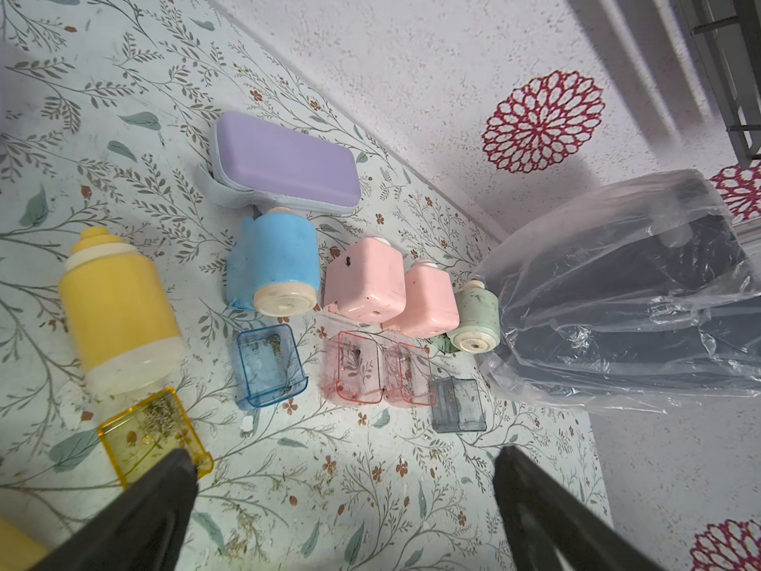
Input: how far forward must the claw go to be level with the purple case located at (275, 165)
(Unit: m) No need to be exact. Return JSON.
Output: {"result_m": 0.25}
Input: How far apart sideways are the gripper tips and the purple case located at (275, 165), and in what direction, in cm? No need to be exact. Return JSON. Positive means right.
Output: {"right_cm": -7}
